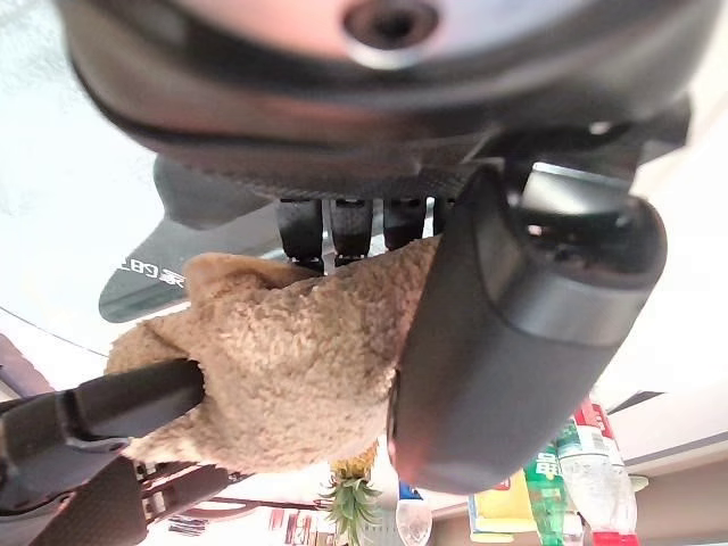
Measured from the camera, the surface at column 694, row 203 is 0.29 meters away.
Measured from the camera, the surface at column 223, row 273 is 0.11 meters away.
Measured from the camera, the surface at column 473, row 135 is 0.06 meters away.
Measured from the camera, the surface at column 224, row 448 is 0.11 meters away.
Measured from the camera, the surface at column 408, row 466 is 0.09 meters away.
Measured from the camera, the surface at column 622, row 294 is 0.05 meters away.
